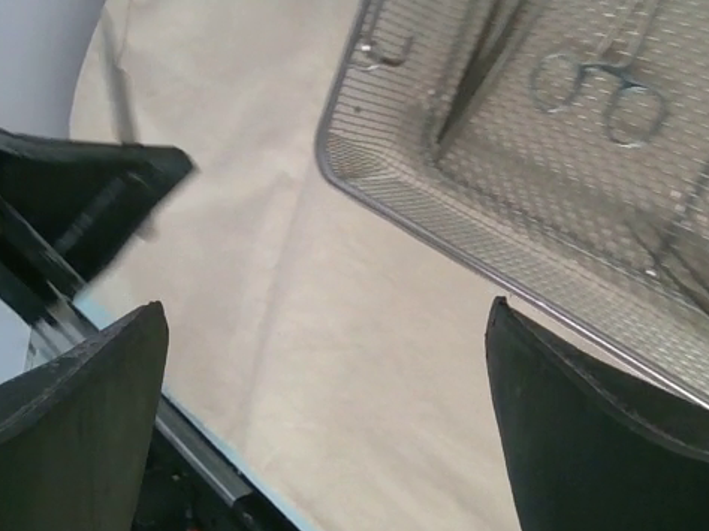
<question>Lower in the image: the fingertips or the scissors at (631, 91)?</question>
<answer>the fingertips</answer>
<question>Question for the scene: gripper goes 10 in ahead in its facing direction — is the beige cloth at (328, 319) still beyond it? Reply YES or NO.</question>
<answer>NO</answer>
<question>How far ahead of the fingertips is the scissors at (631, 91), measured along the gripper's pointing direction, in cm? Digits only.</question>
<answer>17.8</answer>
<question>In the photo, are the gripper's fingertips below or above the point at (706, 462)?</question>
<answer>above</answer>
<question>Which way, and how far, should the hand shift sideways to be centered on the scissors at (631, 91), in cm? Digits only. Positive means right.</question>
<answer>+15.1</answer>
